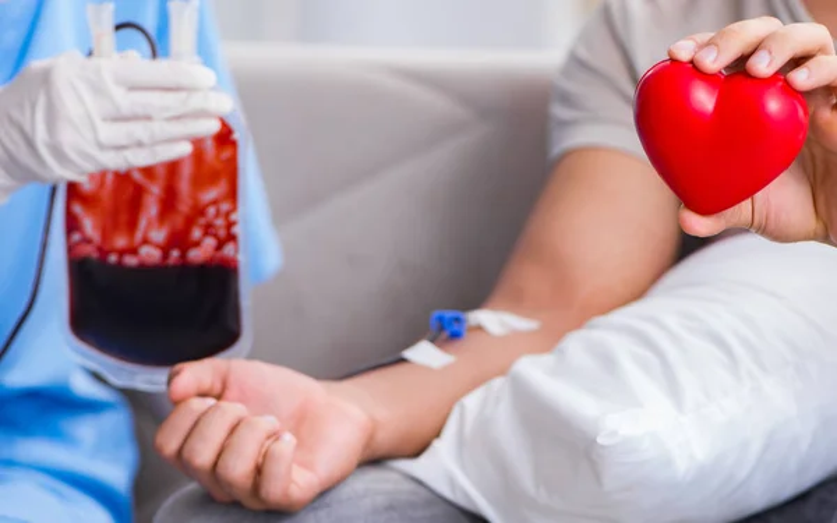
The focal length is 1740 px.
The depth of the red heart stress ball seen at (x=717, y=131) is 77cm.
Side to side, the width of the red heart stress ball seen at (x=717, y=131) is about 7cm.
